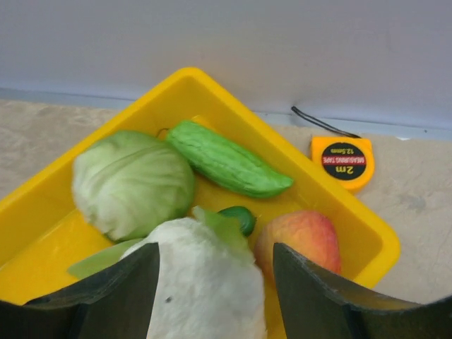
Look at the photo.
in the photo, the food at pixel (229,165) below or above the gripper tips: above
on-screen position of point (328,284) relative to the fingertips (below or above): below
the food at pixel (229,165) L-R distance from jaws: 0.013m to the right
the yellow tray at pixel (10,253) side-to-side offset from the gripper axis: 0.197m to the left
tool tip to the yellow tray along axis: 0.083m
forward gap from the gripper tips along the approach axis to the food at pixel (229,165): 0.121m
